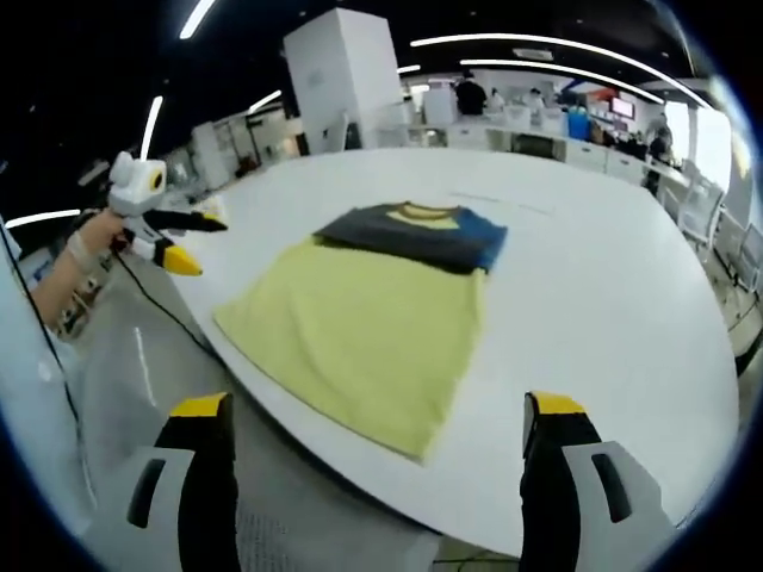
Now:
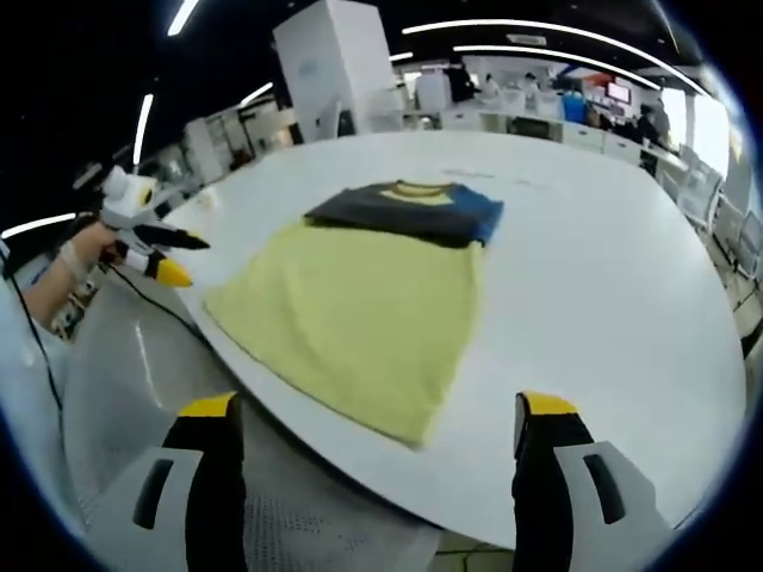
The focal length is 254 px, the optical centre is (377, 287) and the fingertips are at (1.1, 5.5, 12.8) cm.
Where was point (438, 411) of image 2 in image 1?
[440, 430]
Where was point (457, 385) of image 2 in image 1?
[457, 405]
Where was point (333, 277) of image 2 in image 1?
[341, 299]
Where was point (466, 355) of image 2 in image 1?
[467, 377]
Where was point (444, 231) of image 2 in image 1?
[449, 258]
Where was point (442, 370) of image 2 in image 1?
[444, 390]
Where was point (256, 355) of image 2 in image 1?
[267, 371]
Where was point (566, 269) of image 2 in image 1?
[565, 296]
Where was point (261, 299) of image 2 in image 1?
[270, 317]
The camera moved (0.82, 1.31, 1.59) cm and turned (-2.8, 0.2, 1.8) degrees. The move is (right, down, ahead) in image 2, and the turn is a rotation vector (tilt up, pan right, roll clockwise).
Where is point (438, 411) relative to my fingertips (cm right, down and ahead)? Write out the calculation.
In image 1: (440, 430)
Lens distortion: too large to triangulate
Estimated depth ~ 17.3 cm
Right of the camera ~ 4.7 cm
Down from the camera ~ 9.5 cm
From the fingertips = (right, down, depth) - fingertips = (4.7, 9.5, 17.3) - (1.1, 5.5, 12.8) = (3.6, 4.0, 4.5) cm
Is that point where the fingertips would close? no
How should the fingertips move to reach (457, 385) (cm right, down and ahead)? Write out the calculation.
In image 1: (457, 405)
Lens distortion: too large to triangulate
Estimated depth ~ 18.6 cm
Right of the camera ~ 6.4 cm
Down from the camera ~ 7.9 cm
From the fingertips = (right, down, depth) - fingertips = (6.4, 7.9, 18.6) - (1.1, 5.5, 12.8) = (5.3, 2.4, 5.8) cm
Is that point where the fingertips would close? no
